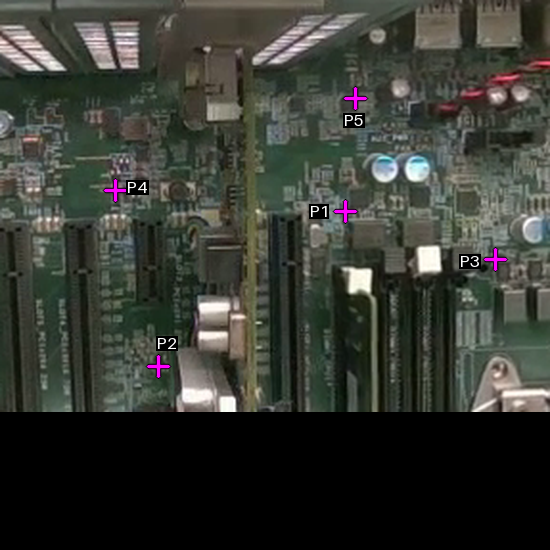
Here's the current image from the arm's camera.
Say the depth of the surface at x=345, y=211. That's 9.3 inches.
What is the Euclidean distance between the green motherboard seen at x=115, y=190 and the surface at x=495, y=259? Close to 4.7 inches.
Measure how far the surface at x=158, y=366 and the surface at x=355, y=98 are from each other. Just about 4.0 inches.
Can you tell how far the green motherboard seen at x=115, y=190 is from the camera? Roughly 8.8 inches from the viewpoint.
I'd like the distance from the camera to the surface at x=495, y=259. 9.7 inches or so.
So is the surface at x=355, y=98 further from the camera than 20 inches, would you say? no
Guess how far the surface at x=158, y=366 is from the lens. About 9.0 inches.
